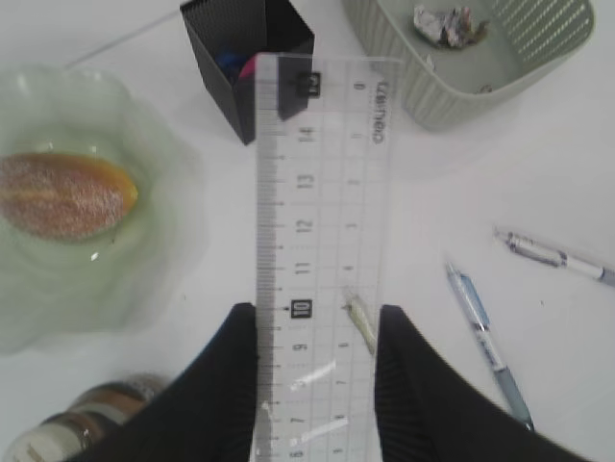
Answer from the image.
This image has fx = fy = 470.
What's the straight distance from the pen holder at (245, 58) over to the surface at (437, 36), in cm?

Approx. 18.5 centimeters

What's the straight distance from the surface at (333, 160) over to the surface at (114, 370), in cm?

Approx. 34.9 centimeters

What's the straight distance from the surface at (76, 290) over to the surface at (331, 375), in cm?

Approx. 32.8 centimeters

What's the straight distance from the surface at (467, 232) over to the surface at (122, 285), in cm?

Approx. 29.6 centimeters

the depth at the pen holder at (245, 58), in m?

Approx. 0.417 meters

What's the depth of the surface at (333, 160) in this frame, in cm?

Approx. 10.6 centimeters

